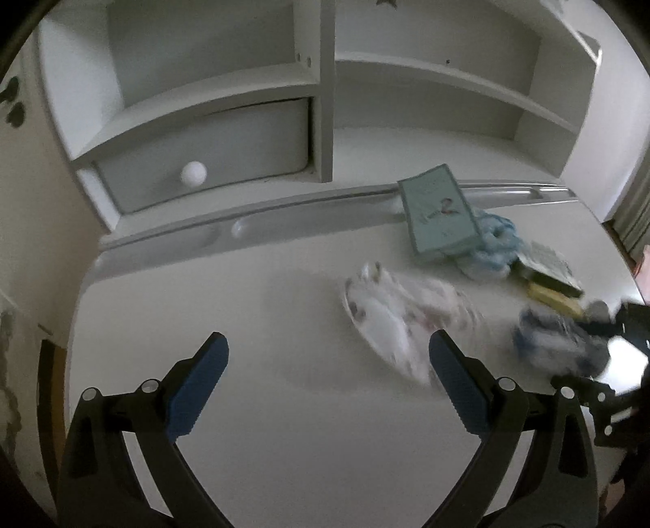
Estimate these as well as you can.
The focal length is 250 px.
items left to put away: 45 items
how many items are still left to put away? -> 45 items
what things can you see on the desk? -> a pale green box, a blurry whitish bundle, something light blue, a few small packs
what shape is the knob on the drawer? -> round
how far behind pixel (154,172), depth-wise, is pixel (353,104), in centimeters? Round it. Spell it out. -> Twelve centimetres
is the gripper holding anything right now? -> no, the jaws in front are open with nothing between them.
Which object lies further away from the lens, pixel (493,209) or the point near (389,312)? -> Pixel (493,209)
